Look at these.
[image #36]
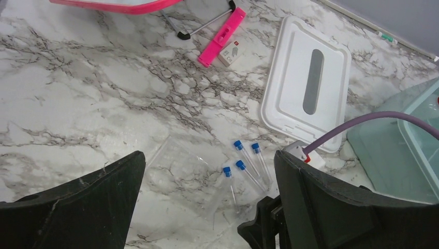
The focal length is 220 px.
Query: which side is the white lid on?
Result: Right.
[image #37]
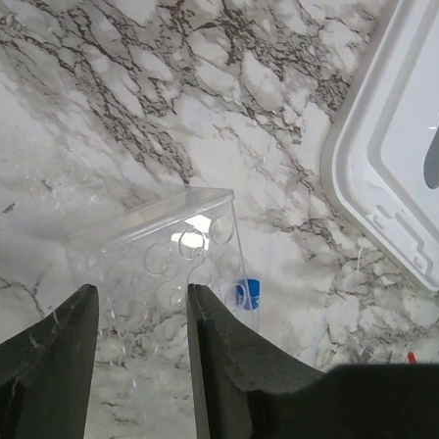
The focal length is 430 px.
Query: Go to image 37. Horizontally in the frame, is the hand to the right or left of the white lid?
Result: Left.
